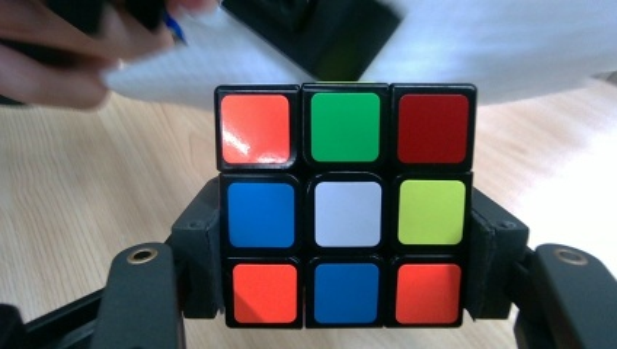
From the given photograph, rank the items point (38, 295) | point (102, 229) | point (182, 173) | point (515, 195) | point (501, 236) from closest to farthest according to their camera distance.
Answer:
point (501, 236)
point (38, 295)
point (102, 229)
point (182, 173)
point (515, 195)

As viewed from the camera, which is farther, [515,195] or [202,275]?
[515,195]

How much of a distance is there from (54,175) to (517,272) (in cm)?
23.2

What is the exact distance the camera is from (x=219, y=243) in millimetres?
76

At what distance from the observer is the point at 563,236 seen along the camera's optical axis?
212mm

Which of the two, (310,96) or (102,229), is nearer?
(310,96)

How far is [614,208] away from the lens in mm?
240

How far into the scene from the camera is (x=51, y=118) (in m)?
0.221

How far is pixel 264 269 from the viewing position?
77 millimetres

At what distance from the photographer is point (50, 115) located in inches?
8.80

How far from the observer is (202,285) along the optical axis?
71mm

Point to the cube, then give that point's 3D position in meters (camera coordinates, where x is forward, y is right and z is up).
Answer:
[347, 204], at (0.075, 0.009, -0.007)

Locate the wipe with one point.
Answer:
(464, 50)

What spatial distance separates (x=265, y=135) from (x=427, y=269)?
51 mm

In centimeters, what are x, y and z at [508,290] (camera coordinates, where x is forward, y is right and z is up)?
(7.1, 4.5, -2.6)

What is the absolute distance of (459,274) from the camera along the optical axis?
0.077 meters

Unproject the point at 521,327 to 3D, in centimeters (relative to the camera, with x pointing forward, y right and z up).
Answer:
(6.5, 4.4, -3.2)

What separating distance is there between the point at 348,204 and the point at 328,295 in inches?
0.93

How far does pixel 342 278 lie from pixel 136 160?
17.9cm
